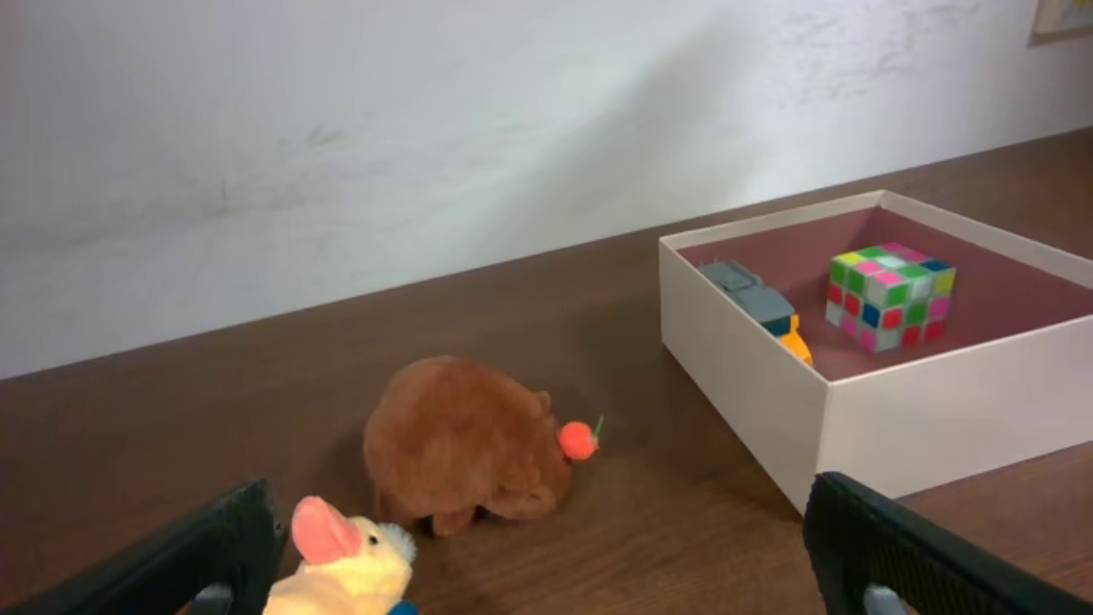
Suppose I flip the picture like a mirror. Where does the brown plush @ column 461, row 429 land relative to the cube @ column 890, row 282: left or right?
right
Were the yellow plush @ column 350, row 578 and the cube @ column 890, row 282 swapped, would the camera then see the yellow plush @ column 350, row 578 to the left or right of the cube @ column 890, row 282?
right
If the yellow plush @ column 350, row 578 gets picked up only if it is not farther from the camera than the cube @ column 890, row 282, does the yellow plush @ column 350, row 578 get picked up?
yes
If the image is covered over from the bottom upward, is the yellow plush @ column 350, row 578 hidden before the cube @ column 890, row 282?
yes
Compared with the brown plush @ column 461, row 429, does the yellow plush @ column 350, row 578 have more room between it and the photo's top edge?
yes
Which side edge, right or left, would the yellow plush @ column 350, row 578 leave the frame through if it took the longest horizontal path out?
right
